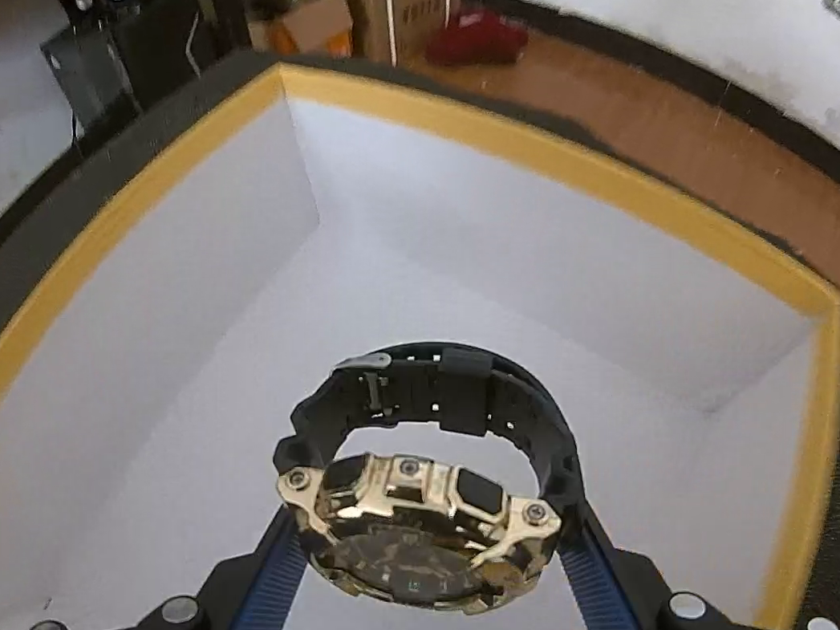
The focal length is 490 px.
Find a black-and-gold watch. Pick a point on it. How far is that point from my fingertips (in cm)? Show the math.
Where the fingertips would meet: pixel (440, 524), depth ≈ 12.9 cm
Black-and-gold watch: pixel (394, 528), depth ≈ 8.8 cm
Forward = object depth - fingertip depth = 8.8 - 12.9 = -4.1 cm
Right of the fingertips ≈ -0.9 cm
Down from the fingertips ≈ -1.1 cm
Total distance = sqrt(forward^2 + right^2 + down^2) = sqrt((-4.1)^2 + (-0.9)^2 + (-1.1)^2) = 4.3 cm
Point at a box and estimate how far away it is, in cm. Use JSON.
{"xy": [399, 17], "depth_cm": 95.1}
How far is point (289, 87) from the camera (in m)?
0.18
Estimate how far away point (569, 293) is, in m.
0.20
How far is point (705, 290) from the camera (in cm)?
15.5
